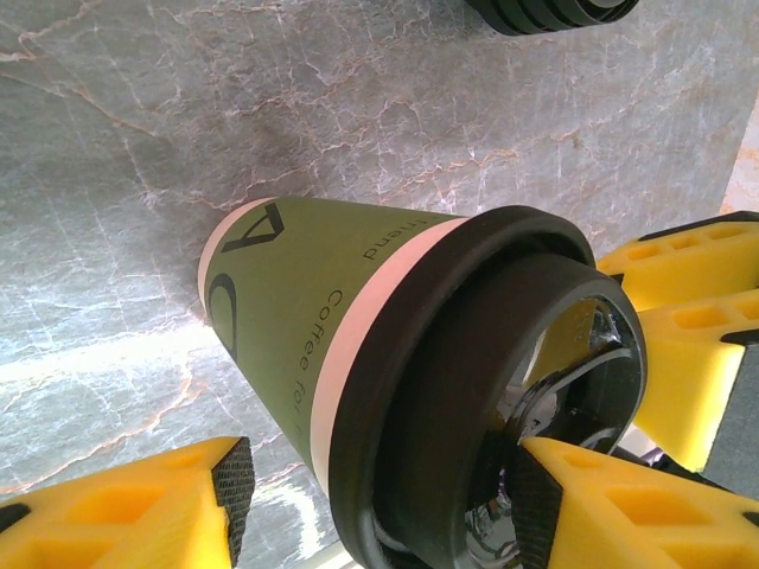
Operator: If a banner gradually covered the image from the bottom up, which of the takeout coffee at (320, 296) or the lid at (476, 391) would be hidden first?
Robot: the lid
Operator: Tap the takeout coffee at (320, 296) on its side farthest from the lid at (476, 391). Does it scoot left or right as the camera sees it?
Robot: right
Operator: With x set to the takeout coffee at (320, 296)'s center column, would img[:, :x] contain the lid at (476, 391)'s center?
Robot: no
